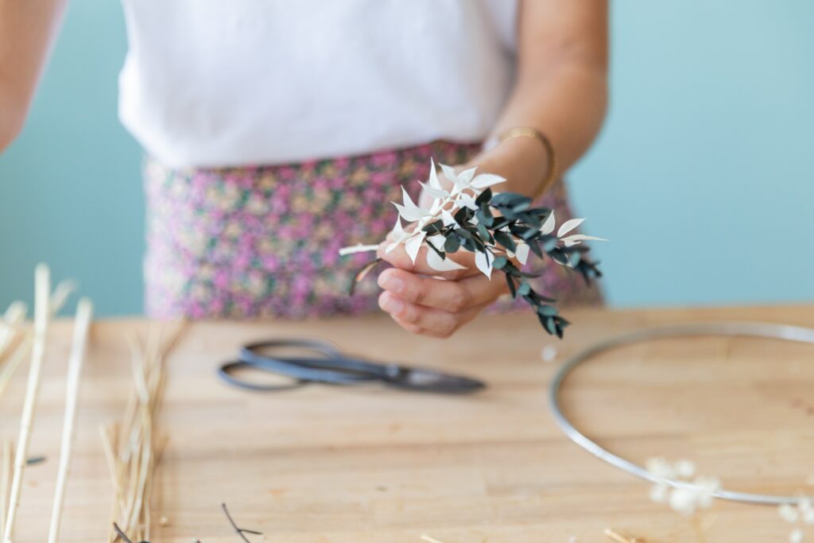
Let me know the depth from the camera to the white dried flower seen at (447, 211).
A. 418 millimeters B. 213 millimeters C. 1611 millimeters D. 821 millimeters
D
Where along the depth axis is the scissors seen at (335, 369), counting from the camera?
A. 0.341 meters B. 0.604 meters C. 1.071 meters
C
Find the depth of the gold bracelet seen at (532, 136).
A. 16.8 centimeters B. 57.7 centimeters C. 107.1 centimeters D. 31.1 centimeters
C
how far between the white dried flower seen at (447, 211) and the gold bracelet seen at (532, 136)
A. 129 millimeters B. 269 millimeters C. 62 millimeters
B
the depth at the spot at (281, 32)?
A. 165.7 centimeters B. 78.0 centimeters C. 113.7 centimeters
C
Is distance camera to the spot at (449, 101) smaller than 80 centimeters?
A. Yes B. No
B
